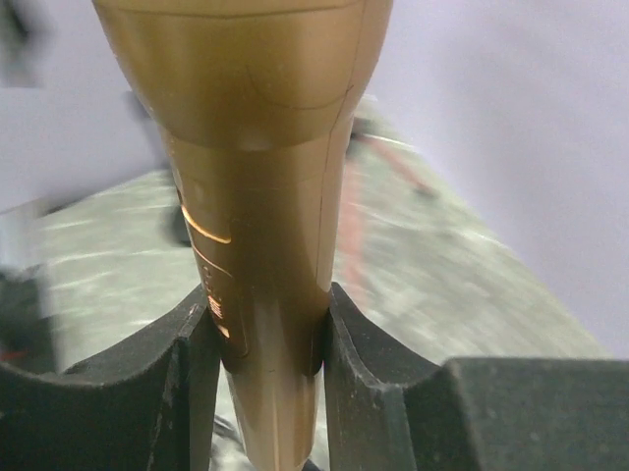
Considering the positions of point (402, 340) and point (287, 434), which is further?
point (402, 340)

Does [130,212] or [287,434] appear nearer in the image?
[287,434]

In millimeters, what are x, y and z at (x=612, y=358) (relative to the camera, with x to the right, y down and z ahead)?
(402, 167, 595)

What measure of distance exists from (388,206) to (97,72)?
0.55 m

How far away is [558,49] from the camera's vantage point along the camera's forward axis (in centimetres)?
48.0

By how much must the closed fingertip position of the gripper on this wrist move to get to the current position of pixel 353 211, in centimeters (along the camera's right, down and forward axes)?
(8.1, -6.0, 61.1)

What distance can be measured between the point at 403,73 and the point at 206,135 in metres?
0.75

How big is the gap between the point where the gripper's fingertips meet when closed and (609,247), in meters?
0.53

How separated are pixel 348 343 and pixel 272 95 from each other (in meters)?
0.05

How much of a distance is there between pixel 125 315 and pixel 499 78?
2.118ft

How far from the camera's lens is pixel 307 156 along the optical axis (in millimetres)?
74

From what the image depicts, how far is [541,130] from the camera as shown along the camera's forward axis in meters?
0.55

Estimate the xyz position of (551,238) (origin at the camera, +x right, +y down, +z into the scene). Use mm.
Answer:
(328, 5, 608)

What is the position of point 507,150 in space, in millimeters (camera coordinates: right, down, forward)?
(270, -119, 611)

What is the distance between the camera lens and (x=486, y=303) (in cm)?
64.9

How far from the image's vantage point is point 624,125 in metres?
0.45

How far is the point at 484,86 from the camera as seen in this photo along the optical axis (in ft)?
1.98

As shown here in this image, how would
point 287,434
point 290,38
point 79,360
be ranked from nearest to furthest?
point 290,38
point 287,434
point 79,360

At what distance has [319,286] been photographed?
105mm

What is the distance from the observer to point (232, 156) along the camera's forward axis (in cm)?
7.0

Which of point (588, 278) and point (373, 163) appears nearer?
point (588, 278)

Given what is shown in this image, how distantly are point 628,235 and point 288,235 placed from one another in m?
0.55

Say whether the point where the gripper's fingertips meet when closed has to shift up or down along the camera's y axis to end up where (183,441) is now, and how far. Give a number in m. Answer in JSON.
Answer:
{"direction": "down", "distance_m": 0.022}

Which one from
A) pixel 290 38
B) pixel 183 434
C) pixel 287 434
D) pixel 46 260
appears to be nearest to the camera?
pixel 290 38

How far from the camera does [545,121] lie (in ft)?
1.75

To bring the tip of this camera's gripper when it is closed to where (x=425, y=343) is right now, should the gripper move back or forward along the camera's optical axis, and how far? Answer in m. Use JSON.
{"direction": "forward", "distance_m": 0.468}

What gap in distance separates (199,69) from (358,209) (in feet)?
2.33
